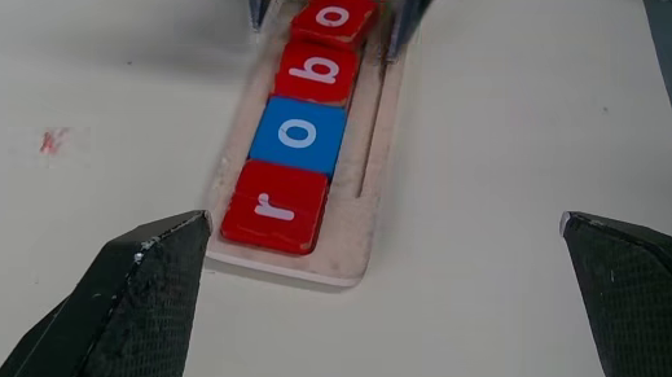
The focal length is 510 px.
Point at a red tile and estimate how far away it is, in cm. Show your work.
Position in the image: (277, 202)
Edge pixels: (232, 197), (320, 217)
Apparent size = sqrt((320 - 232)^2 + (217 - 197)^2) = 90 px
Actual size: about 3.1 cm
Distance = focal length * actual size / apparent size = 510 * 3.1 / 90 = 17.6 cm
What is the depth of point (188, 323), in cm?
8.8
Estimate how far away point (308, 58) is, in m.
0.210
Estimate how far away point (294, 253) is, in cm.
16.9
